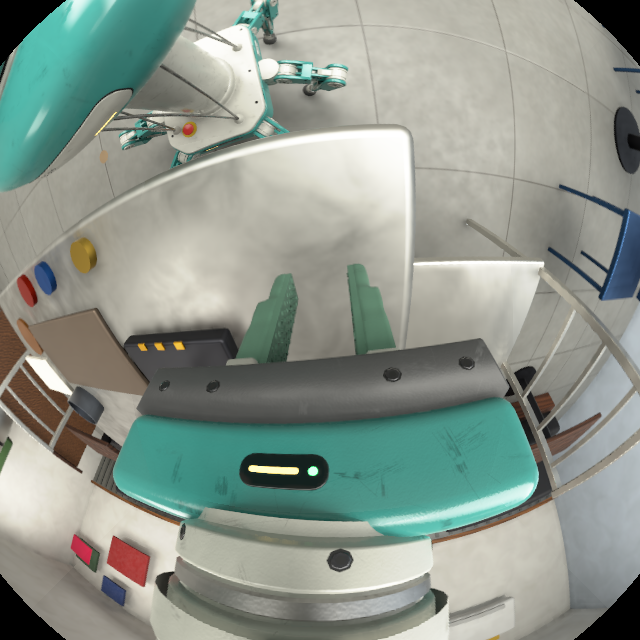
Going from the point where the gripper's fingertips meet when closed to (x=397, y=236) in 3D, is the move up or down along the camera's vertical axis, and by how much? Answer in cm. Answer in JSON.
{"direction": "up", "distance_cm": 4.1}

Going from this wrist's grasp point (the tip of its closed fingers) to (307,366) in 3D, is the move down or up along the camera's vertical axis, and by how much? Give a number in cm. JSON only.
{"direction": "down", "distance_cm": 3.6}

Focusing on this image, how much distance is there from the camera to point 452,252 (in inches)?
36.84

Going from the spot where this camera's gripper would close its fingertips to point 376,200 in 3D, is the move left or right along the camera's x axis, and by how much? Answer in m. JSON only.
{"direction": "right", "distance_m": 0.040}

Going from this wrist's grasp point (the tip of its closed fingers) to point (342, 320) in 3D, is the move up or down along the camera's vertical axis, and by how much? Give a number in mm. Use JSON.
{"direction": "down", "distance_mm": 24}

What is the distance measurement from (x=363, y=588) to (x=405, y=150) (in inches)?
7.95

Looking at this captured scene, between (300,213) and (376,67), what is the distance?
0.884 meters

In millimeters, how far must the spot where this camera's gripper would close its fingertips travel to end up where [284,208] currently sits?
66

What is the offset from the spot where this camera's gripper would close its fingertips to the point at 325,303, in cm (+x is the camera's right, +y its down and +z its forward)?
(0.4, 0.8, 6.6)

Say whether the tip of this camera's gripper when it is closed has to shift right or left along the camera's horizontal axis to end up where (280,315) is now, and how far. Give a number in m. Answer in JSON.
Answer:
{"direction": "left", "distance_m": 0.020}

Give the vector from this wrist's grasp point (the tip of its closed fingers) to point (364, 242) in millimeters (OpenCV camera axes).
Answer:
(33, -36, 30)

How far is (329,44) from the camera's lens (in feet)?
1.499

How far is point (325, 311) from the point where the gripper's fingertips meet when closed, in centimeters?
7.3

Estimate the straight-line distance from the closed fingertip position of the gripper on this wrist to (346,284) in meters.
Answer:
0.058

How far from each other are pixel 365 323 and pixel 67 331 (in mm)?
461

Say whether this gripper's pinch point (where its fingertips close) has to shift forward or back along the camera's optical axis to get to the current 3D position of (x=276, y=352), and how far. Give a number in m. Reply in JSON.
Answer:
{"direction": "back", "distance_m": 0.048}

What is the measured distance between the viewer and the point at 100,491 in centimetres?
258.4

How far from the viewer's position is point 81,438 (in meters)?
1.340

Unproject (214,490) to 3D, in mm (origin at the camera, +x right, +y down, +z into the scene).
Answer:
(-22, 36, 40)

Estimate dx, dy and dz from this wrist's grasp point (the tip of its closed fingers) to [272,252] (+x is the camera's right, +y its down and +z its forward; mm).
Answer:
(-39, -31, 38)
